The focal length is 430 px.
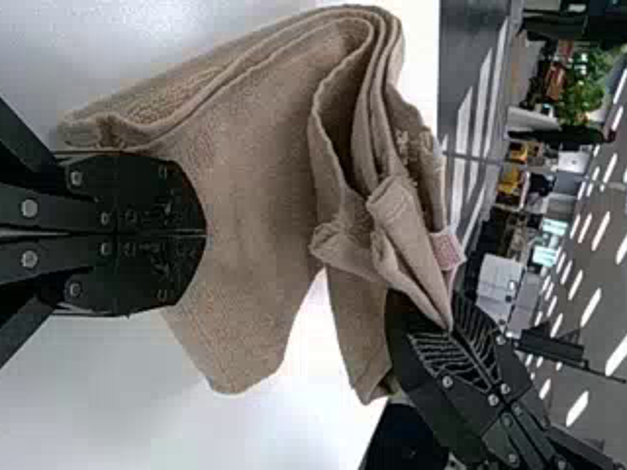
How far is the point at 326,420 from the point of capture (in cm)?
50.0

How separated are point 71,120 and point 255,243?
10.8 centimetres

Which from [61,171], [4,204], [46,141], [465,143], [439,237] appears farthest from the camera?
[465,143]

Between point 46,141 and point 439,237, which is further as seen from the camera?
point 439,237

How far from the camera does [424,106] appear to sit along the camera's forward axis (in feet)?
1.696

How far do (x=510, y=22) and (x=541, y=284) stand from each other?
5.155 m

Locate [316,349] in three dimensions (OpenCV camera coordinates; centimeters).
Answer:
(0.4, 11.2, 41.6)

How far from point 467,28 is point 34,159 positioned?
438.7 centimetres

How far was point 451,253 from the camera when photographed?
19.2cm

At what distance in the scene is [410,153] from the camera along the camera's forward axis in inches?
7.15

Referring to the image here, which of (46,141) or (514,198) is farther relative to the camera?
(514,198)

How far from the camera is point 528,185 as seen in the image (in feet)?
26.729

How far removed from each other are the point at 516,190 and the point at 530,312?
2.499 meters

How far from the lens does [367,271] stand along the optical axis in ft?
0.634

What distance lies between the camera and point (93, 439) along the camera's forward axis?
203 millimetres

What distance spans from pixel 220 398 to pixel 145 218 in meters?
0.176

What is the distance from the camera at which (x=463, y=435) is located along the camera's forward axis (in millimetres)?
187

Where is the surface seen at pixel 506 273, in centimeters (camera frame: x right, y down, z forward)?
(367.8, 72.8, 780.4)

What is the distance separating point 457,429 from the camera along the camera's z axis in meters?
0.189

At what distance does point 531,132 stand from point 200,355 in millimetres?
7852

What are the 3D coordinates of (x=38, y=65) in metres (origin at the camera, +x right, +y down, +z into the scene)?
(-0.089, -0.055, 0.144)

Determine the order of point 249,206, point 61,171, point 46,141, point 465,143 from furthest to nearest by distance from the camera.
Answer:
point 465,143
point 249,206
point 46,141
point 61,171
